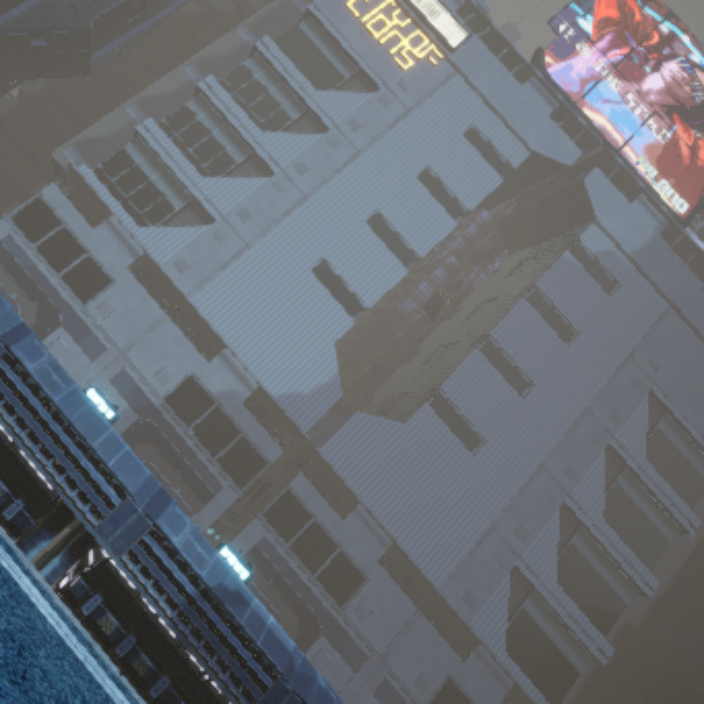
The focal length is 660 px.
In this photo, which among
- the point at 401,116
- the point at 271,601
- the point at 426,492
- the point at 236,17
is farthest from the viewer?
the point at 236,17

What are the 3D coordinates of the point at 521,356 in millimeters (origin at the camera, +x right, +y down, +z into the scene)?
(12223, -101, 53257)

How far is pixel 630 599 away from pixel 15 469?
162 feet

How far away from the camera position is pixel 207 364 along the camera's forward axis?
144ft

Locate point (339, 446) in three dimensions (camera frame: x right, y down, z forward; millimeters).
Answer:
(-1185, 6183, 46852)

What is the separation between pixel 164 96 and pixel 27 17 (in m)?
12.5

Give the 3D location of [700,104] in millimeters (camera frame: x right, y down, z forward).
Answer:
(31058, -22934, 63834)

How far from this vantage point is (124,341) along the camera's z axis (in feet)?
138

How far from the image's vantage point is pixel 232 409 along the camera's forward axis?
4425 cm

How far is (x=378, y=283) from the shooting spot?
49.6m

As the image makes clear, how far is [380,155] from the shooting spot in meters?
51.0

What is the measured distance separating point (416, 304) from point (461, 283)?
6017 millimetres

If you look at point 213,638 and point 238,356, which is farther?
point 238,356

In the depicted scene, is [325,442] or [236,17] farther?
[236,17]

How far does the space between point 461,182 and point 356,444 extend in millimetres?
22347

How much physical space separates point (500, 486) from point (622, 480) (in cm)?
1068

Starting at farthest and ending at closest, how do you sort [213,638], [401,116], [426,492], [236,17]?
[236,17]
[401,116]
[426,492]
[213,638]

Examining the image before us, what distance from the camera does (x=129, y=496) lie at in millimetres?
17176

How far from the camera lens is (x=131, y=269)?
42.7 m

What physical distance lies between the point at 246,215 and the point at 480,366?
20.5m

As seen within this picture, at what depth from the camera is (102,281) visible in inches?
1652

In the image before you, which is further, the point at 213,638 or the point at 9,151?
the point at 9,151

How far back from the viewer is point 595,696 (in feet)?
189
